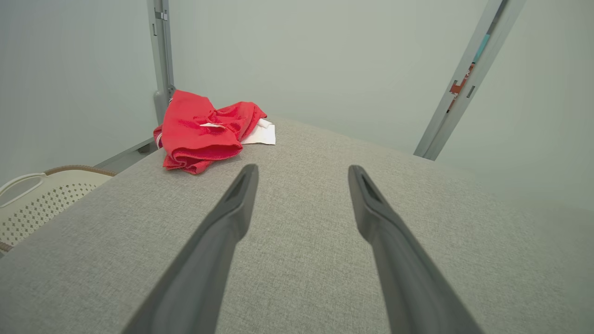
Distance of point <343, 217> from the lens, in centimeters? Looks like 27.5 centimeters.
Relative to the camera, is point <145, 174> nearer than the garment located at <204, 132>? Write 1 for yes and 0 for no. 1
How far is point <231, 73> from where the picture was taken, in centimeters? Looks like 82.9 centimeters.
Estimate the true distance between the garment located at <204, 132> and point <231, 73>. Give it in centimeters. I get 56.8 centimeters.
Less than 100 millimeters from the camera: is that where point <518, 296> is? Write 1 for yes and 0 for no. 0
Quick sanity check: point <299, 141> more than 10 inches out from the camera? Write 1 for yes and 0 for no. 1
